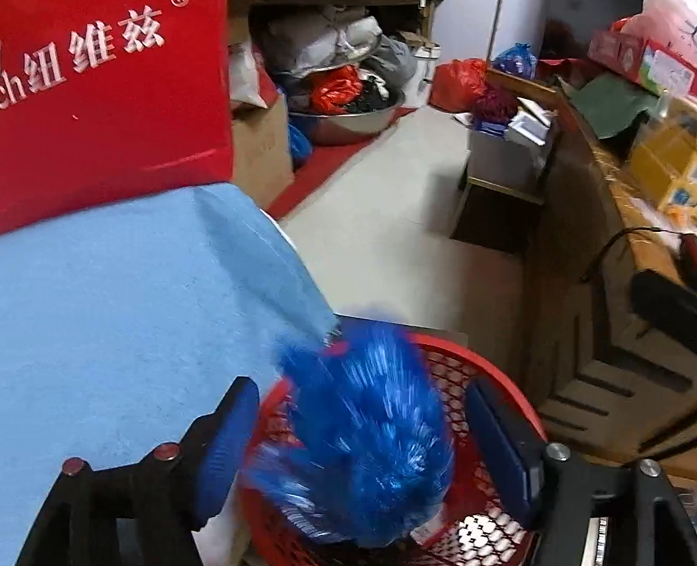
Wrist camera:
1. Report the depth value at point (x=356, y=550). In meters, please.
roughly 0.229 meters
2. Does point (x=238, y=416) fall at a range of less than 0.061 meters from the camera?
nope
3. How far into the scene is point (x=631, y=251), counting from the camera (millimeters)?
roughly 252 millimeters
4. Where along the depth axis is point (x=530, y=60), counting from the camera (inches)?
roughly 58.5 inches
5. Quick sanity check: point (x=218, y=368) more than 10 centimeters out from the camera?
yep
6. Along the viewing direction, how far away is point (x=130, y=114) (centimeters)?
roughly 22.8 centimeters
